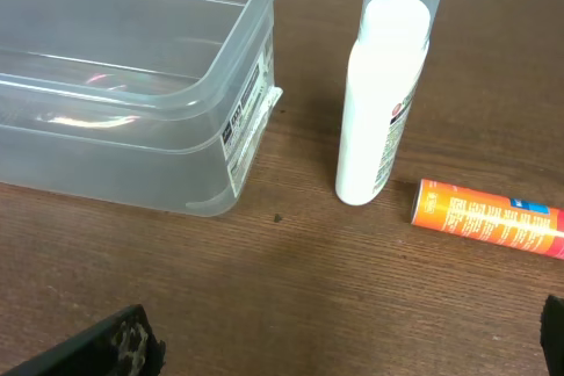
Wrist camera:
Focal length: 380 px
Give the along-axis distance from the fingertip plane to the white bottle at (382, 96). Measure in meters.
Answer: That'd be 0.089 m.
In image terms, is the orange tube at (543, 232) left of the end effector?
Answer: No
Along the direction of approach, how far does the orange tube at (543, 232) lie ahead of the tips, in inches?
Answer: 3.9 in.
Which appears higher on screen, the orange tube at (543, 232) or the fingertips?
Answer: In the image, the orange tube at (543, 232) appears higher than the fingertips.
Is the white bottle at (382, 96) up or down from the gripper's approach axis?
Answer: For pointing at the white bottle at (382, 96), the required vertical shift in the gripper's own frame is up.
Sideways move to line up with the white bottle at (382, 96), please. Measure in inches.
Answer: Roughly 0.8 in right for the white bottle at (382, 96).
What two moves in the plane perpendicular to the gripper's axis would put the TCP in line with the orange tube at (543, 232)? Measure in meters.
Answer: To line the gripper up with the orange tube at (543, 232) in its own frame, it should move 0.112 m right and 0.033 m down.
